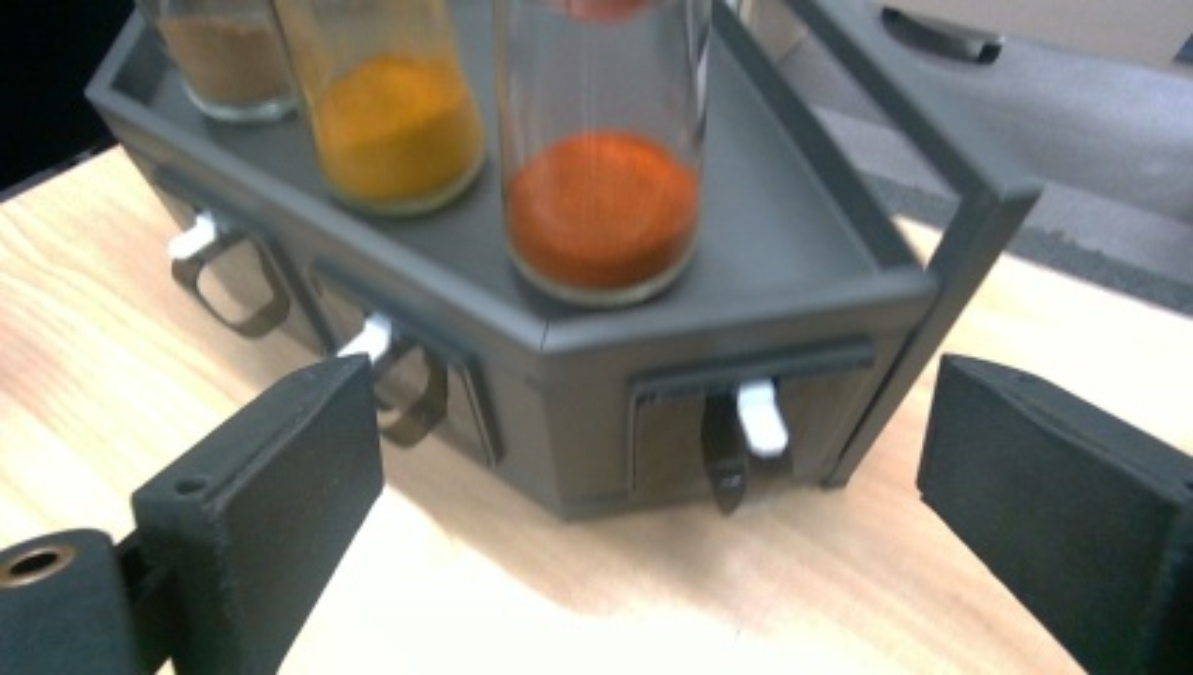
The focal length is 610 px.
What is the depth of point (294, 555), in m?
0.071
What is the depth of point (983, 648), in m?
0.227
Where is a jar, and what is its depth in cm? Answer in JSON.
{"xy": [597, 57], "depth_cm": 14.2}
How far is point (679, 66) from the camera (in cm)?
15.2
